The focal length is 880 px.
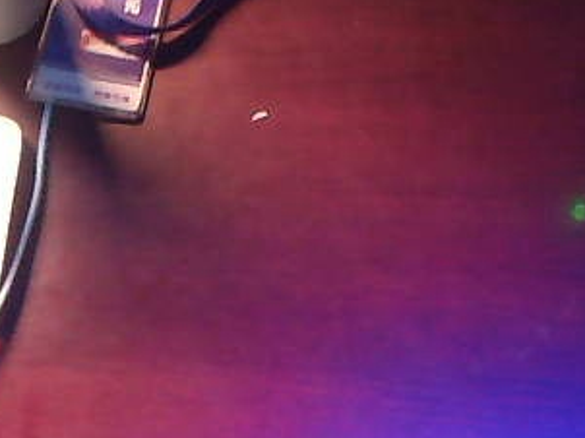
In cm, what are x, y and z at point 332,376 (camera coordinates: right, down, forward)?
(1.9, 7.3, 41.8)

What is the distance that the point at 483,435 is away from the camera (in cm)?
41.4

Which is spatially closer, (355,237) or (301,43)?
(355,237)

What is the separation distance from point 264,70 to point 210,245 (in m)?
0.10

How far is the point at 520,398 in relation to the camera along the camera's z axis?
0.42 m

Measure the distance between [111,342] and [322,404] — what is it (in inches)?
4.03

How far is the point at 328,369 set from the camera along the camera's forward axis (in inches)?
16.51

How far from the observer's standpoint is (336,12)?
0.49 m

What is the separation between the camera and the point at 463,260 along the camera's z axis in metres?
0.44

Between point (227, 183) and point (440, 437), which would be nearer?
point (440, 437)

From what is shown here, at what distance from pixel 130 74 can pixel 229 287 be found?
12.8cm

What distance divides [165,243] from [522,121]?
0.664 ft

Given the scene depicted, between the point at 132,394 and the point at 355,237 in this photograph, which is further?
the point at 355,237

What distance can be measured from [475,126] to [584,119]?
0.06 meters

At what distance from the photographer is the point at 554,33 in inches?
19.61

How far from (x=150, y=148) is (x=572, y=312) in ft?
0.75

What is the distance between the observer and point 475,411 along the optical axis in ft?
1.37

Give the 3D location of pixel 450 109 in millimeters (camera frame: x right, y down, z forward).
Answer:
(86, -60, 475)

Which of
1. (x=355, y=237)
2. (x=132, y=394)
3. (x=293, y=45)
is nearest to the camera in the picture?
(x=132, y=394)

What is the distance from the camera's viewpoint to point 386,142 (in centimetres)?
46.5

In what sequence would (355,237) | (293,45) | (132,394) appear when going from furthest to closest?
1. (293,45)
2. (355,237)
3. (132,394)

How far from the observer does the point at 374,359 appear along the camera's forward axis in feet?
1.39

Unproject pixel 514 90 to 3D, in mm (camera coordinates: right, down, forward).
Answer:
(123, -71, 482)
